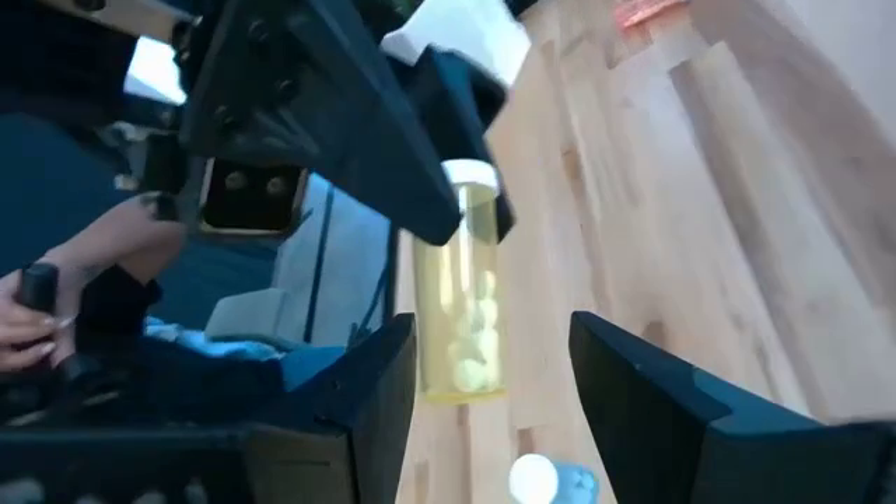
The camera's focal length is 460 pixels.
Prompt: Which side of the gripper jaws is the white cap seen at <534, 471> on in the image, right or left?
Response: Right.

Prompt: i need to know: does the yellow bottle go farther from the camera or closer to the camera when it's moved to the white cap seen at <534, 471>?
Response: Farther.

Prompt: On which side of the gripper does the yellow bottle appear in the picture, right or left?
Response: Left.

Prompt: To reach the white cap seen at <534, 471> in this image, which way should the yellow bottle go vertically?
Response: Down.

